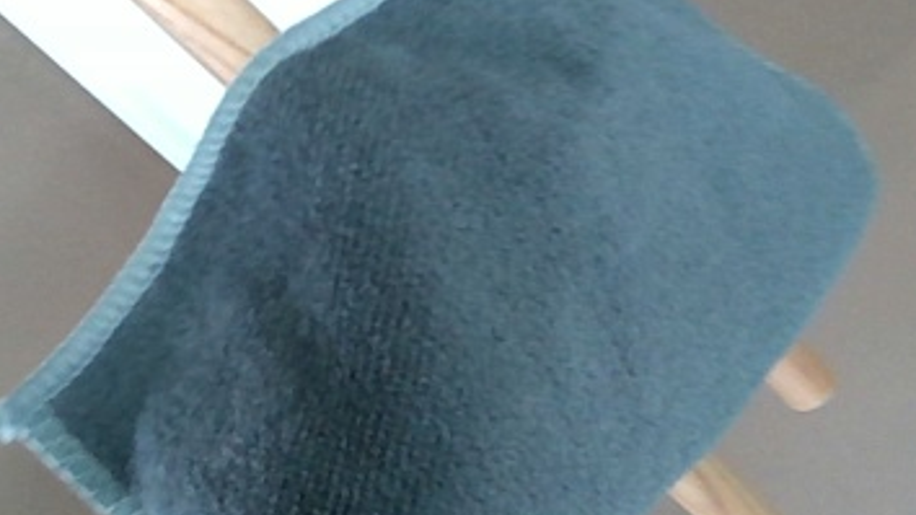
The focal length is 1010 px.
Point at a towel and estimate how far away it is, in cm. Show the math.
Location: (495, 236)
Opposite edges: (202, 139), (671, 479)
Span in pixels = sqrt((671 - 202)^2 + (479 - 139)^2) = 579 px
Real span: about 8.7 cm
Distance from the camera = focal length * real span / span in pixels = 1010 * 8.7 / 579 = 15.2 cm
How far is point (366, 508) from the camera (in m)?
0.135
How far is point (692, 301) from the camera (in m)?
0.160
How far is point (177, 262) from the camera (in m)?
0.145
